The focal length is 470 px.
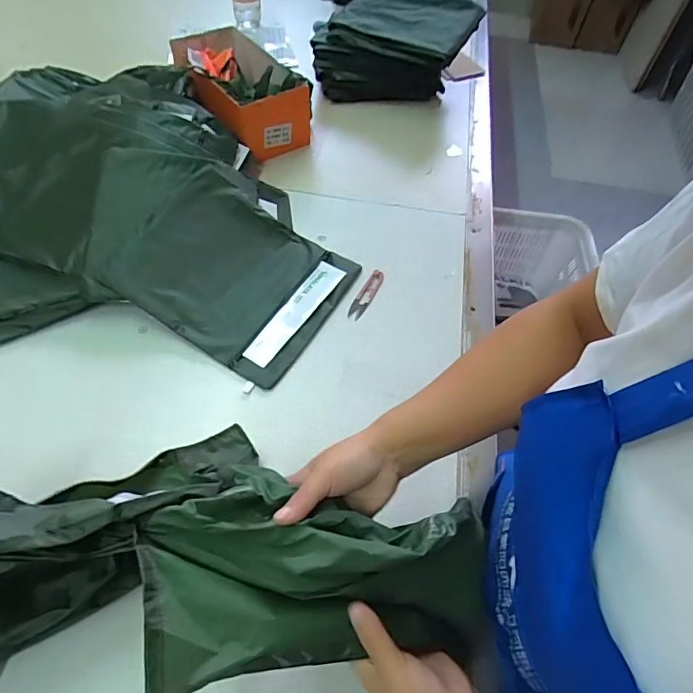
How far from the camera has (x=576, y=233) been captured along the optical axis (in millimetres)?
1656

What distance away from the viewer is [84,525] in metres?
0.376

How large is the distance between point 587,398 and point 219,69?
3.511 feet

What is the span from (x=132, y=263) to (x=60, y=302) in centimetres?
11.5

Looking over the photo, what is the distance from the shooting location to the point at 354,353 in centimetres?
68.7

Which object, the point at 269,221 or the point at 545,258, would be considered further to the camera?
the point at 545,258

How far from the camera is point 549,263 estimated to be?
1.872 m

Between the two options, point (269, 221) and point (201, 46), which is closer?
point (269, 221)

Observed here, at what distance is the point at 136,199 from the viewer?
72.8cm

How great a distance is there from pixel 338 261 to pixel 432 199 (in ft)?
0.898

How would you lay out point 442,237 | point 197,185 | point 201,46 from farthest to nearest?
point 201,46 → point 442,237 → point 197,185

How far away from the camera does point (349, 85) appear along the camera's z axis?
1128 millimetres

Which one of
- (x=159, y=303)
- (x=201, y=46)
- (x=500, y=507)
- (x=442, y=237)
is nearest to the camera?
(x=500, y=507)

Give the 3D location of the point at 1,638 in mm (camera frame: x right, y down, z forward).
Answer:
(-286, 242, 387)

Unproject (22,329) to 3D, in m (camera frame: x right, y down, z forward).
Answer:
(-0.457, -0.024, 0.658)

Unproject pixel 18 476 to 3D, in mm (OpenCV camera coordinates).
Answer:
(-387, 154, 551)

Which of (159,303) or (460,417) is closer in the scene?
(460,417)

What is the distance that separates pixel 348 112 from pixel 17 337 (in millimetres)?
880

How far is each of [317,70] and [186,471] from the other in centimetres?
101.3

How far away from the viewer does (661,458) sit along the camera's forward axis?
0.212 m

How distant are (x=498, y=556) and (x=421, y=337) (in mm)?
349

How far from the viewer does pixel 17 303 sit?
666mm

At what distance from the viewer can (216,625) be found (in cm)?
35.2
